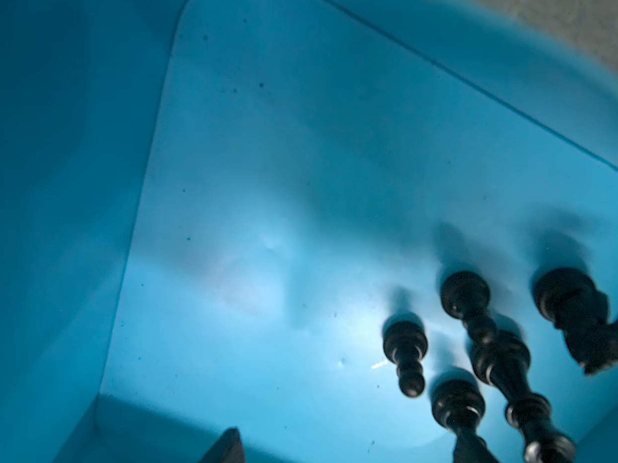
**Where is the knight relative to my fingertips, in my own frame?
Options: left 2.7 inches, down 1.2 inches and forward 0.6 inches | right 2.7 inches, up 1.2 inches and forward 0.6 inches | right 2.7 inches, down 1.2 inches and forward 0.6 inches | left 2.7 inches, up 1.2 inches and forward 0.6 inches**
right 2.7 inches, up 1.2 inches and forward 0.6 inches

